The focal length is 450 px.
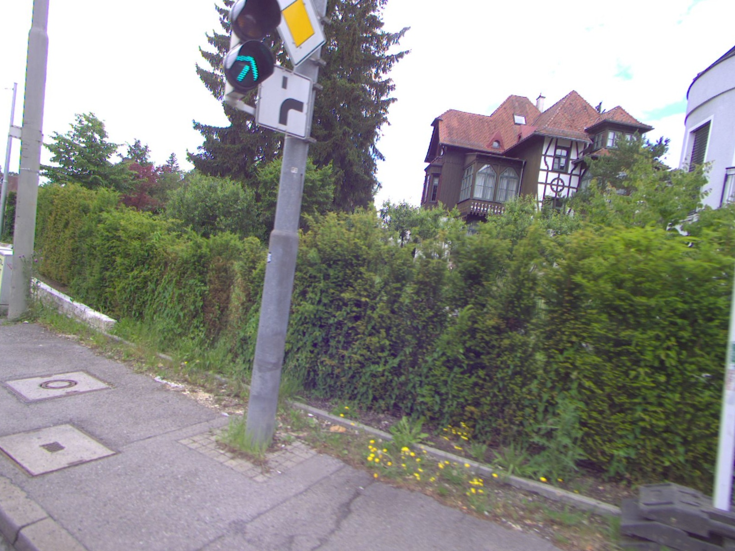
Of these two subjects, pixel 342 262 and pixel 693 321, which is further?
pixel 342 262

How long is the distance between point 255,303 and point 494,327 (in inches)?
127

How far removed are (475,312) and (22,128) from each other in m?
7.61

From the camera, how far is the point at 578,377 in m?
3.62

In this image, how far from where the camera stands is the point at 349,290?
193 inches

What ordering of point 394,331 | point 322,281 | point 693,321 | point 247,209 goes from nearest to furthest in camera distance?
point 693,321
point 394,331
point 322,281
point 247,209

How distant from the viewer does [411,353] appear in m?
4.33

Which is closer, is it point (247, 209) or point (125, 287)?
point (125, 287)

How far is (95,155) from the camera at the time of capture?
19943 mm

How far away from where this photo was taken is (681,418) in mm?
3334

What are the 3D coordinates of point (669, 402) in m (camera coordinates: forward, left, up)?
(3.39, -2.21, -0.90)

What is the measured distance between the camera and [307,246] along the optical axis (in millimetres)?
5269

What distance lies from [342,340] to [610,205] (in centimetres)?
590

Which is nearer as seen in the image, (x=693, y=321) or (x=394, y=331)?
(x=693, y=321)

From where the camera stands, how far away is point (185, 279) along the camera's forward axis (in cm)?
652

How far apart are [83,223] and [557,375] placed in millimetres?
9104

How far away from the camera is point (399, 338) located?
4.41 metres

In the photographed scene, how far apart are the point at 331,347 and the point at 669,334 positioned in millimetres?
3064

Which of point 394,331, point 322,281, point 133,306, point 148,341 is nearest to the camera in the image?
point 394,331

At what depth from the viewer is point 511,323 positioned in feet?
13.0

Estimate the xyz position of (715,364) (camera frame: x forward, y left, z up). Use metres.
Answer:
(3.18, -2.38, -0.59)

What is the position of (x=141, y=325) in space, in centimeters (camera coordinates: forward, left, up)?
(685, 350, -74)

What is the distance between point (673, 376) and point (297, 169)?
3.14m
